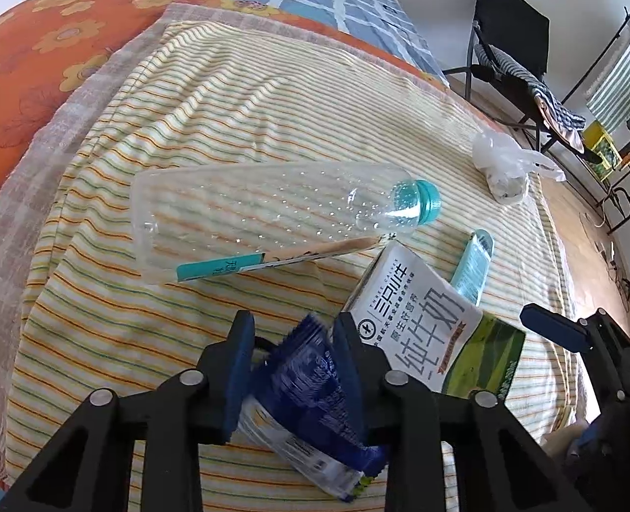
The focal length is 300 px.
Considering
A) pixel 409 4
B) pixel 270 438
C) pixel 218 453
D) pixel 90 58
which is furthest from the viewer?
pixel 409 4

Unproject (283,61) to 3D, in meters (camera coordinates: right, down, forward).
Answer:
(-0.029, -0.201, 0.269)

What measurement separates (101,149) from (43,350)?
13.2cm

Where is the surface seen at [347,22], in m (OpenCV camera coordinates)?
(0.083, -0.508, 0.521)

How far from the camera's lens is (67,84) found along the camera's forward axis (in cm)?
18.1

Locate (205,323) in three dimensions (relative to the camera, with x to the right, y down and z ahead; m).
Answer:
(-0.054, 0.034, 0.143)

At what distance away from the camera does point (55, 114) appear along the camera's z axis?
6.16 inches

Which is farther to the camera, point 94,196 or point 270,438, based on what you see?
point 94,196

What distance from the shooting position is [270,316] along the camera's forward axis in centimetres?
15.8

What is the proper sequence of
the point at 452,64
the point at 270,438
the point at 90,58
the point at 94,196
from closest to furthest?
the point at 270,438
the point at 94,196
the point at 90,58
the point at 452,64

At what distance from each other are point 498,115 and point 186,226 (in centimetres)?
203.3

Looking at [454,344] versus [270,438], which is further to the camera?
[454,344]

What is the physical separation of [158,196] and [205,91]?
0.148 m

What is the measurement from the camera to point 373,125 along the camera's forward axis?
0.887 ft

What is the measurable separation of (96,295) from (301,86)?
0.809 feet

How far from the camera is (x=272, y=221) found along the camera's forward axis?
0.135 meters

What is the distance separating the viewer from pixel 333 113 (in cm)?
25.6

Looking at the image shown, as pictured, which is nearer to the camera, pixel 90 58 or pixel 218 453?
pixel 218 453

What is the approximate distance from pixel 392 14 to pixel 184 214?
108.1 centimetres

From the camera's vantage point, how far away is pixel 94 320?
0.391ft

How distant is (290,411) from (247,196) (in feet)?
0.298

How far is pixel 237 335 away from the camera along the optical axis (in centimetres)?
9.7

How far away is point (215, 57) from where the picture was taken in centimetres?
23.5
